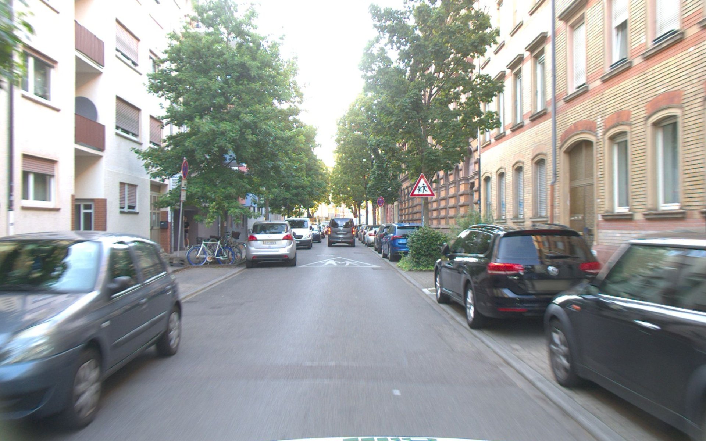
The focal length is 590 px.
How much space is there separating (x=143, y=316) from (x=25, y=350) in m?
1.74

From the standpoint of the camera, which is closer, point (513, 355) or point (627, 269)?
point (627, 269)

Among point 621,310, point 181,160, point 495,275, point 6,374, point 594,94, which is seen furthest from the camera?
point 181,160

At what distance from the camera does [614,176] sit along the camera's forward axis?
14946mm

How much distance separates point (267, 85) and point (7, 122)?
385 inches

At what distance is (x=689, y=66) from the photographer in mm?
11503

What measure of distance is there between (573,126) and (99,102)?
15.7 metres

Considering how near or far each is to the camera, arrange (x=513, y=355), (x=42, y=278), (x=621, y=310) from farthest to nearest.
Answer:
(x=513, y=355)
(x=42, y=278)
(x=621, y=310)

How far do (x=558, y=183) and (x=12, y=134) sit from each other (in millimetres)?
15280

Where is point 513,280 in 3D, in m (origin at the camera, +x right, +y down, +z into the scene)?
(2.04, 0.79, 7.81)

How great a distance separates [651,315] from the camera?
4016 millimetres

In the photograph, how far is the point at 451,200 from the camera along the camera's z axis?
35602 mm

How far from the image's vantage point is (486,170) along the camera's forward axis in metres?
27.3

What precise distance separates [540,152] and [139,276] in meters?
16.5

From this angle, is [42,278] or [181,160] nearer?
[42,278]

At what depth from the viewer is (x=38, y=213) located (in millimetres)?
16157

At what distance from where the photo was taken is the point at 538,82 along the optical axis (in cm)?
2074

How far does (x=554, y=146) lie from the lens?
18.5 metres

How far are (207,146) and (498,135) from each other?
12288mm

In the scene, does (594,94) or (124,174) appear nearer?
(594,94)

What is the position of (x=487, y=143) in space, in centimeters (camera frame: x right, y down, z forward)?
(584, -316, 2702)

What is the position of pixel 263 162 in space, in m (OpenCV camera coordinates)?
(-3.66, -1.99, 22.93)

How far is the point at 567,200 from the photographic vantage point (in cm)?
1798
